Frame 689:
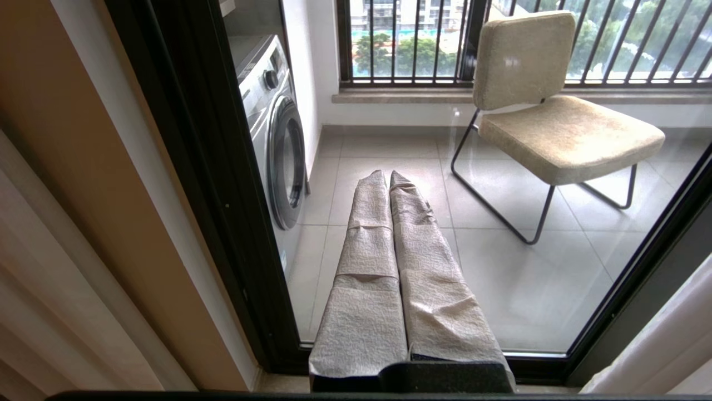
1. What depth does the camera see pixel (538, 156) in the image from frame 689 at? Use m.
1.33 meters
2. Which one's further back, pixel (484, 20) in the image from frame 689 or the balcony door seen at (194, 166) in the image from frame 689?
pixel (484, 20) in the image from frame 689
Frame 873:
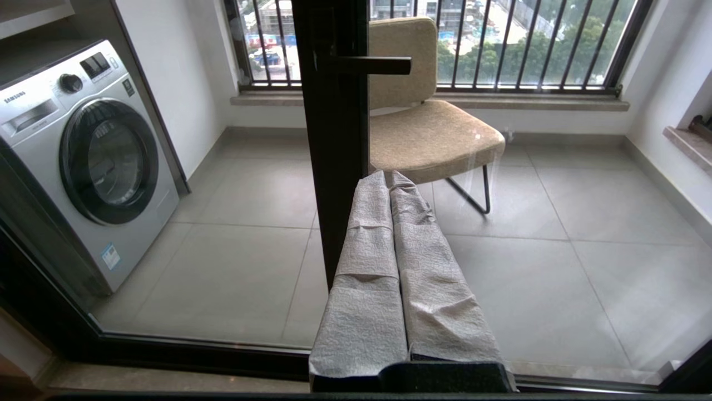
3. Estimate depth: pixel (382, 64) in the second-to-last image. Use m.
2.08 meters
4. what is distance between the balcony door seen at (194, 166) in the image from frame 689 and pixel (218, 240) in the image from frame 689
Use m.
0.18 meters
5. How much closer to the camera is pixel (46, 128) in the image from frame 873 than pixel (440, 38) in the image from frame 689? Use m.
0.88 meters
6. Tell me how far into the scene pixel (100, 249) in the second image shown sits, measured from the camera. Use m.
1.32 meters
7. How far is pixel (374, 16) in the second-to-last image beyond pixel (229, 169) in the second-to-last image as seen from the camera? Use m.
1.20 meters
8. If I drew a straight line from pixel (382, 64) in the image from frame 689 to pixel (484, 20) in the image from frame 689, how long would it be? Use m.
0.58 meters
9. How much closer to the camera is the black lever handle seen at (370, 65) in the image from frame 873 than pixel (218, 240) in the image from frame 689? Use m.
0.33 meters
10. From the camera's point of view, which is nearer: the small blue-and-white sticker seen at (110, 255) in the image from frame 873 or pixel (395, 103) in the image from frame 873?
the small blue-and-white sticker seen at (110, 255) in the image from frame 873
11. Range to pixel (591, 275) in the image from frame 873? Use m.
1.43 meters
